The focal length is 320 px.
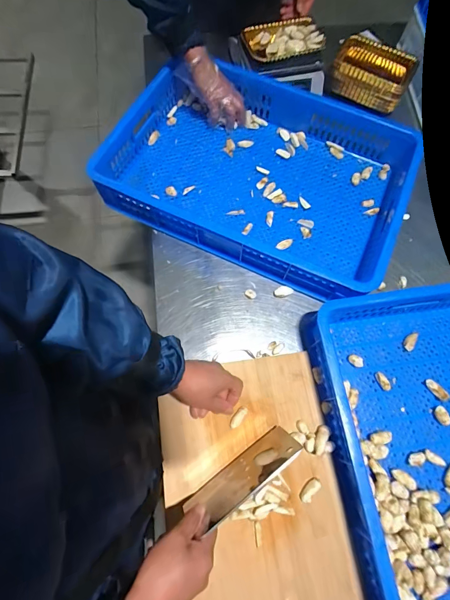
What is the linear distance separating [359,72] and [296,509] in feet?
2.965

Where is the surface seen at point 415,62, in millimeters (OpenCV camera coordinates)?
(435, -543, 725)

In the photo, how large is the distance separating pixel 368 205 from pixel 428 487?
542mm

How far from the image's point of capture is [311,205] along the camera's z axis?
0.704m

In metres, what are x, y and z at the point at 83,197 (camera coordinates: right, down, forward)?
(-0.708, -0.510, 1.580)

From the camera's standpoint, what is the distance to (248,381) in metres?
0.564

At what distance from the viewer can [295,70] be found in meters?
0.729

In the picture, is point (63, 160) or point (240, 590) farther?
point (63, 160)

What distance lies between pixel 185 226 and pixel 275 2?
2.590 feet

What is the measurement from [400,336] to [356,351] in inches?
3.62

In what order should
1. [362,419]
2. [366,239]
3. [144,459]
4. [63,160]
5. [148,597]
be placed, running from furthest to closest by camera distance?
[63,160] > [366,239] > [362,419] > [144,459] > [148,597]

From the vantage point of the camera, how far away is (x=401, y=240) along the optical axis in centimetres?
68.5

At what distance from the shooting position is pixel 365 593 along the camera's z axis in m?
0.464

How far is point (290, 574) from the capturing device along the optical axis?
471 millimetres

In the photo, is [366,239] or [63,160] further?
[63,160]

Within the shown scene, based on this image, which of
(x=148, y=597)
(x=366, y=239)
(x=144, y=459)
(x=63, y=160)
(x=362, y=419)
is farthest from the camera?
(x=63, y=160)

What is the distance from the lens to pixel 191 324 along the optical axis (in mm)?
619

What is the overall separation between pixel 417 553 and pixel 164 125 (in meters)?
0.966

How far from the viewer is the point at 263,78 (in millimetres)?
695

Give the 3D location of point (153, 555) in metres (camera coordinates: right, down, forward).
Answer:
(-0.081, 0.288, 0.358)

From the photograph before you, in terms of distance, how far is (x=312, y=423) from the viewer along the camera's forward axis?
0.537 m

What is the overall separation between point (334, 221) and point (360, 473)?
482mm

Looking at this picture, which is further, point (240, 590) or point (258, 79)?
point (258, 79)
